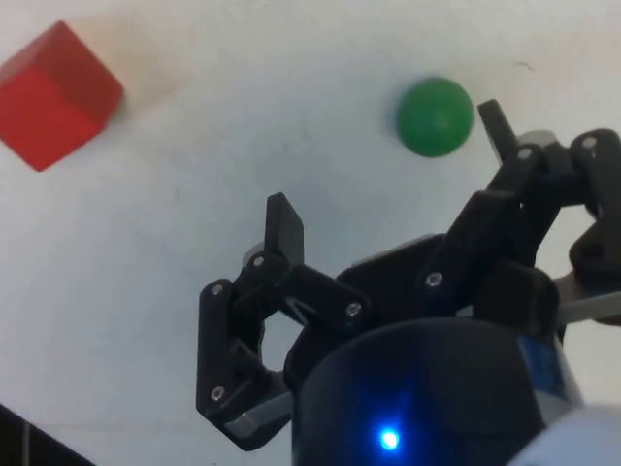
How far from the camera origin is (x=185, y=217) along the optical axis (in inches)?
16.13

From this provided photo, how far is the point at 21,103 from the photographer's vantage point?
11.50 inches

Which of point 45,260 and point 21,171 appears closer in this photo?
point 21,171

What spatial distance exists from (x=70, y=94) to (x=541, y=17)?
24.8 cm

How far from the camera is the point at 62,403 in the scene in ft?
1.889

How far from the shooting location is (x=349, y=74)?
33.5 centimetres

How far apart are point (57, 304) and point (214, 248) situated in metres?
0.145

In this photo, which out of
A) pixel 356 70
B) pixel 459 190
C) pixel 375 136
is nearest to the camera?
pixel 356 70

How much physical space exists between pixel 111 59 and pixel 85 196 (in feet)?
0.345

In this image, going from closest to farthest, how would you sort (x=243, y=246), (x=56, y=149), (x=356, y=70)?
(x=56, y=149) < (x=356, y=70) < (x=243, y=246)

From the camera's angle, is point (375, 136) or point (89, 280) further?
point (89, 280)

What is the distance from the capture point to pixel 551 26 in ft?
1.040

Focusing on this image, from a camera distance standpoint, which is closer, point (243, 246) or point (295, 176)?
point (295, 176)

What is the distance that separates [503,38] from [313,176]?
0.137m

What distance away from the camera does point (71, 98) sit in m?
0.302

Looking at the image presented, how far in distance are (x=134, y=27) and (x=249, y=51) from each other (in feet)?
0.203

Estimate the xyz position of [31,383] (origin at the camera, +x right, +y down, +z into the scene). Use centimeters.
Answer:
(-26.0, 13.0, 55.2)

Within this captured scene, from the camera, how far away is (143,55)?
1.076ft

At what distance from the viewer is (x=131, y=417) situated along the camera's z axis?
0.594 meters

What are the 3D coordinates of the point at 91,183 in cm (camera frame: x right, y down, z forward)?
(-14.5, -3.9, 38.9)

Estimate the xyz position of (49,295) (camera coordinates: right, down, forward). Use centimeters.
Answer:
(-20.6, 4.1, 46.6)

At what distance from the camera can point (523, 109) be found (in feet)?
1.154
